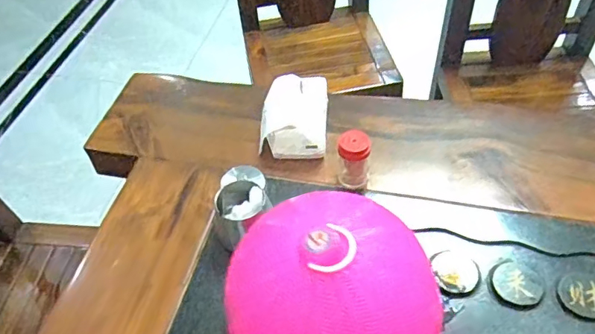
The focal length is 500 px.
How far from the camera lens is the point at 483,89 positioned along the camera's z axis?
136.3cm

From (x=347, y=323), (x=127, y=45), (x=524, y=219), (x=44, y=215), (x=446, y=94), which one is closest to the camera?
(x=347, y=323)

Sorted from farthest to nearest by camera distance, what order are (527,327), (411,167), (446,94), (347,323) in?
(446,94) → (411,167) → (527,327) → (347,323)

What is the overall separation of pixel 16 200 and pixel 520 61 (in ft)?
5.47

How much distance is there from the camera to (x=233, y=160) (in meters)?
0.86

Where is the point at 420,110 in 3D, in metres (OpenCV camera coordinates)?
(0.225, -0.103, 0.918)

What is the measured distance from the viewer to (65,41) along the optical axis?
7.441ft

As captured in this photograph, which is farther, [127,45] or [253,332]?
[127,45]

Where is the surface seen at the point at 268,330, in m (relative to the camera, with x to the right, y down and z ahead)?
(-0.030, 0.173, 0.529)

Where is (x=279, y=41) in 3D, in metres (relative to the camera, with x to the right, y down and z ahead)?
(-0.053, -0.381, 1.517)

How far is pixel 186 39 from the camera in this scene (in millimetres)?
2167

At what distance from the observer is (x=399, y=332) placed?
1.716 ft

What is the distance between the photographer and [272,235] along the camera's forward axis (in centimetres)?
54.6

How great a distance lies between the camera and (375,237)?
53.7 cm

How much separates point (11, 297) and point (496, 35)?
134.0 cm

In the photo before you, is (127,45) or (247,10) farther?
(127,45)

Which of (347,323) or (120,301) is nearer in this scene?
(347,323)

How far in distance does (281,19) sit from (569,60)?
0.83 metres

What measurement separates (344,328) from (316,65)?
3.520ft

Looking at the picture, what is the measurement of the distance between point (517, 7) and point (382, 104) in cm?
61.0

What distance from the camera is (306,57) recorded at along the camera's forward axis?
148.7 centimetres

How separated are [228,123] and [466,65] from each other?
0.77 meters

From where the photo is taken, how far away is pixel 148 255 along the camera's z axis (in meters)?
0.75
